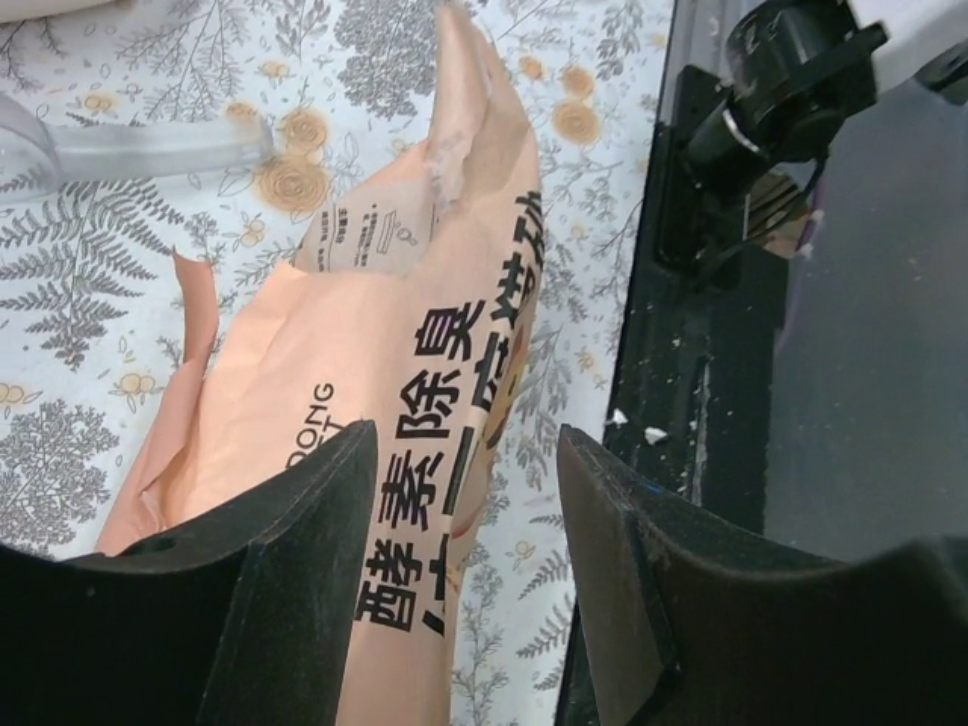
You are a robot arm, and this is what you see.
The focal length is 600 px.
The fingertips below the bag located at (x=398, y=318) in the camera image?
Yes.

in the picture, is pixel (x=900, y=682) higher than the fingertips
No.

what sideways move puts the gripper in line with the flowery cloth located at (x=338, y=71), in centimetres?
Maybe 9.3 centimetres left.

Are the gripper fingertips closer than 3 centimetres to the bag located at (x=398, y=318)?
No.

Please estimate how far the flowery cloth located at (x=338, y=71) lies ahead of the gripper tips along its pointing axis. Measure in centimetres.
Around 33.4 centimetres forward.

